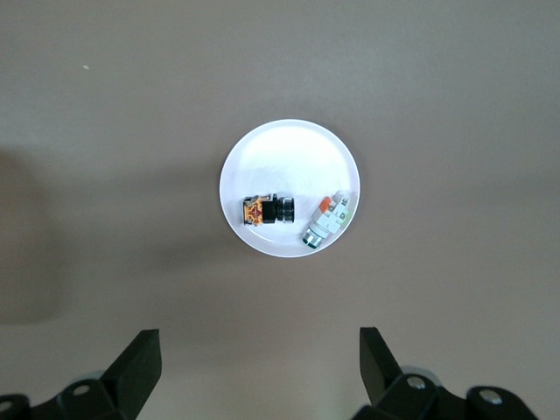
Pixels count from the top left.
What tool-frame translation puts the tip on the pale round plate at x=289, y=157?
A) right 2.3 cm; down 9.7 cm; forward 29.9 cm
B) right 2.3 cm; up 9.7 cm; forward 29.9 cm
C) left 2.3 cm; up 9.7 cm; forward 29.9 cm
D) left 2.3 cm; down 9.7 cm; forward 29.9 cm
B
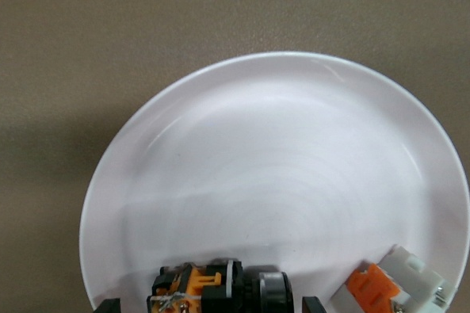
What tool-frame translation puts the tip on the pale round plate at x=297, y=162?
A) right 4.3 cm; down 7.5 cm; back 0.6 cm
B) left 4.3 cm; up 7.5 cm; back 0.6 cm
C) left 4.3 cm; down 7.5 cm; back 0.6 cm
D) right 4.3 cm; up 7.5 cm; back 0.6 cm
D
